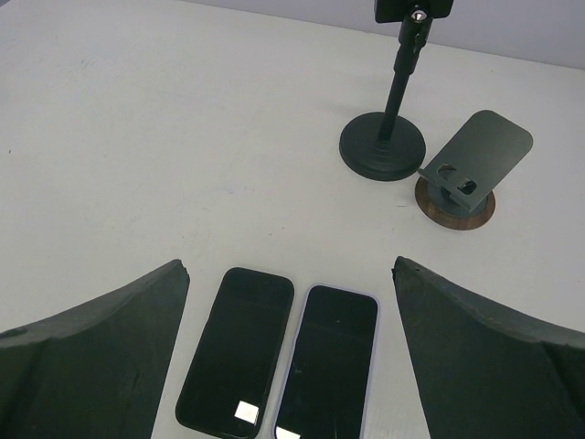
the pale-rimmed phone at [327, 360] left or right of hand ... Right
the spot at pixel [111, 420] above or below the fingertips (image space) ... Below
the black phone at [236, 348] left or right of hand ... Left
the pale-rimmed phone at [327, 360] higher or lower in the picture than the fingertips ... Lower
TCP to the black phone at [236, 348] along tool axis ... 1.6 in
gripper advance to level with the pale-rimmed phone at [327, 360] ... 1.1 in
